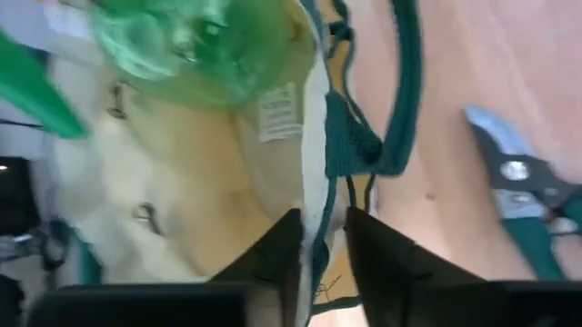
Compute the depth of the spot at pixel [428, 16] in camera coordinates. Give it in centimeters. 20.3
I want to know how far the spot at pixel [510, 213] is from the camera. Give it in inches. 6.8
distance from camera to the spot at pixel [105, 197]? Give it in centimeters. 14.4
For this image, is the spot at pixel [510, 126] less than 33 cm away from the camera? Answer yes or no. yes
